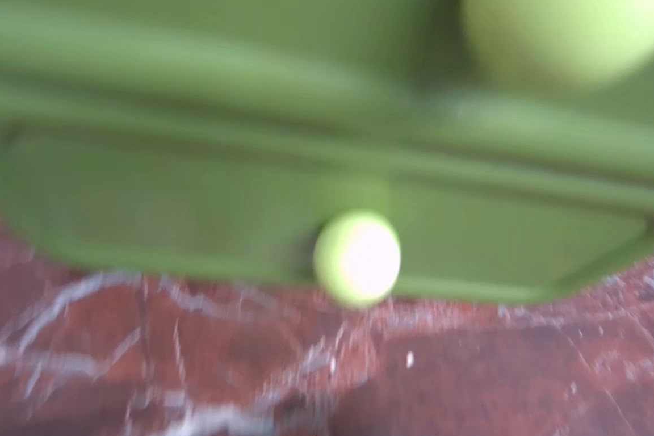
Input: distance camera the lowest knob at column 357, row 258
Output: 3.7 inches
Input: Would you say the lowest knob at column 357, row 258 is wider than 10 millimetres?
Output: Yes
